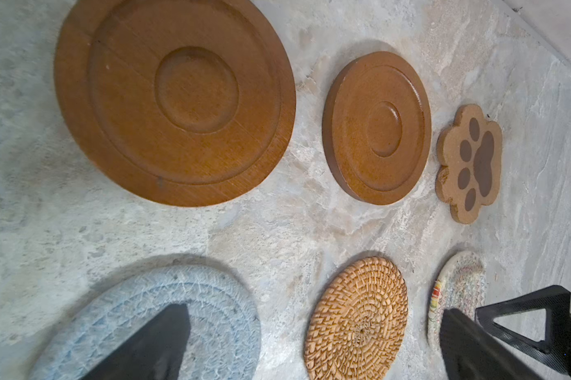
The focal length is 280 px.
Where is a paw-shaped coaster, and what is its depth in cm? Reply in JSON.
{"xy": [469, 143], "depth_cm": 28.9}
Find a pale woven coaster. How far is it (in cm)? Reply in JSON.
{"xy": [360, 315], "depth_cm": 21.9}
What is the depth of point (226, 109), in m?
0.151
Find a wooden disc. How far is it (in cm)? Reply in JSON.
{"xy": [174, 77], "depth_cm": 13.7}
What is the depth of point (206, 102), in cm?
14.6
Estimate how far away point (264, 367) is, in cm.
18.2
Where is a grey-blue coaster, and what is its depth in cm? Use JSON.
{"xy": [224, 344], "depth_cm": 15.9}
